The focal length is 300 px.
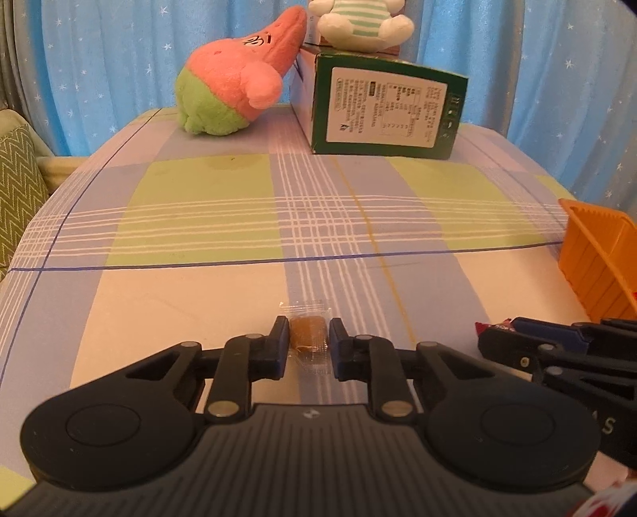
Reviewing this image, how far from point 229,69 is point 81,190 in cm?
23.6

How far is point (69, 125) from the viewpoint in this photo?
756mm

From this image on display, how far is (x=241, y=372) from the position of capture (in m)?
0.077

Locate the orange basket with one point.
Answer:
(597, 263)

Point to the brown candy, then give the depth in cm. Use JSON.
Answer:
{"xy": [307, 333], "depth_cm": 13.9}

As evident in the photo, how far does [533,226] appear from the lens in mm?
288

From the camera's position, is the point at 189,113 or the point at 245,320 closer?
the point at 245,320

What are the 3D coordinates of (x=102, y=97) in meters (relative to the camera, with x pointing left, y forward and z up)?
(0.682, 0.697, 0.506)

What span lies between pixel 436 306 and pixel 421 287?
1.9cm

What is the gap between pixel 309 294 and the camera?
0.656 feet

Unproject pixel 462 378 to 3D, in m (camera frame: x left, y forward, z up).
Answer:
(-0.046, 0.076, -0.038)

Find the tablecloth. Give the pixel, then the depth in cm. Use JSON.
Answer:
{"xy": [199, 207], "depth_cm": 25.9}

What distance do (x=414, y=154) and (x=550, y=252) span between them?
217 mm

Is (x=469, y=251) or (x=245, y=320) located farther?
(x=469, y=251)

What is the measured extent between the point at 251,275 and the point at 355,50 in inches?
11.59

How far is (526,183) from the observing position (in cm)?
37.4

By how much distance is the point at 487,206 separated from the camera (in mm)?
304

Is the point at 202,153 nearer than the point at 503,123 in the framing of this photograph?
Yes

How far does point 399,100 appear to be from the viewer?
315mm

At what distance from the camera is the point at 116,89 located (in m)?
0.678
